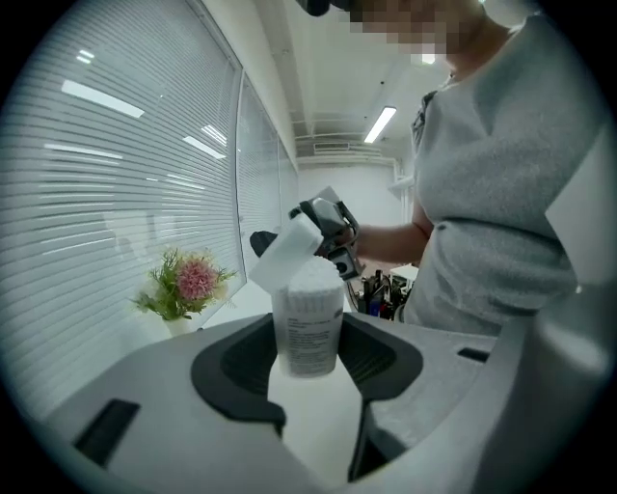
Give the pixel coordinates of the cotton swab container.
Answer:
(x=308, y=326)
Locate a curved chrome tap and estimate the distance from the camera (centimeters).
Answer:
I don't see the curved chrome tap anywhere in the frame.
